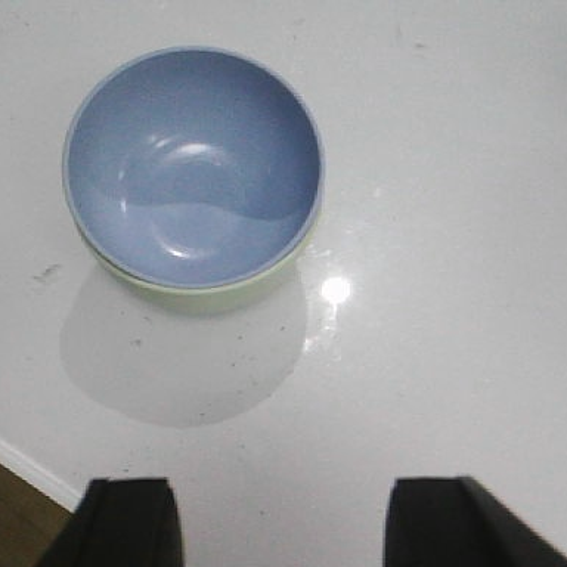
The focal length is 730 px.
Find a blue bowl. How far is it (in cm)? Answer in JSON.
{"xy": [192, 155], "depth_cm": 42.9}
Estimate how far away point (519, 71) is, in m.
0.520
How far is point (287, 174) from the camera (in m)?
0.413
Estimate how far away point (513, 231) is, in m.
0.452
